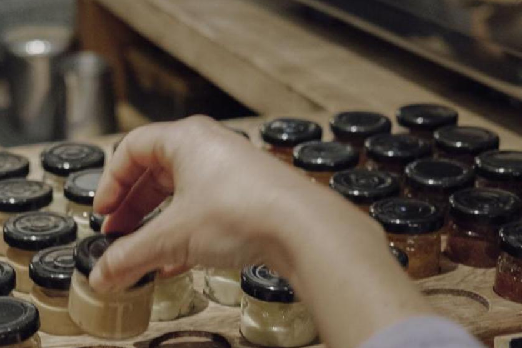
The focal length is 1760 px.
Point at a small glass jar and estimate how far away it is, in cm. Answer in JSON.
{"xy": [112, 304], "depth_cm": 88.5}
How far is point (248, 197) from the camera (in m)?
0.765
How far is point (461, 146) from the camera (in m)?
1.073
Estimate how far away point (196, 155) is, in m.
0.803
